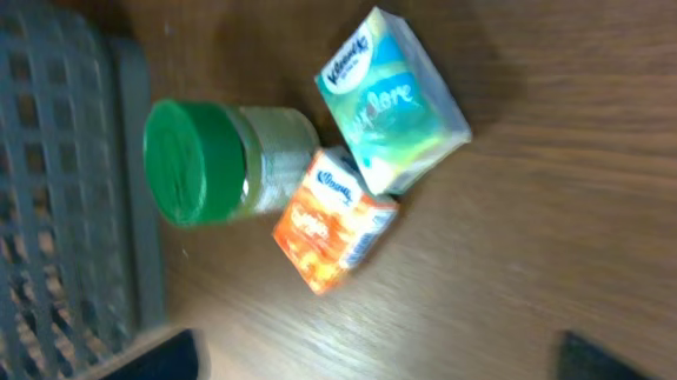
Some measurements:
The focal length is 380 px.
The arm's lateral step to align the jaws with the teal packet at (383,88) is 0.004 metres to the right.
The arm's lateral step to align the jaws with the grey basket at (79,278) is 0.278 metres to the left.
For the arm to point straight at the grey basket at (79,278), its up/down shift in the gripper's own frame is 0.134 metres down.
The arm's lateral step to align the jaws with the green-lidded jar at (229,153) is 0.072 metres to the left.
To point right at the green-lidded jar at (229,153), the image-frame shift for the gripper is up.
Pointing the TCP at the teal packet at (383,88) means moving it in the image up.
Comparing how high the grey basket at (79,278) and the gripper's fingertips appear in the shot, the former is higher.
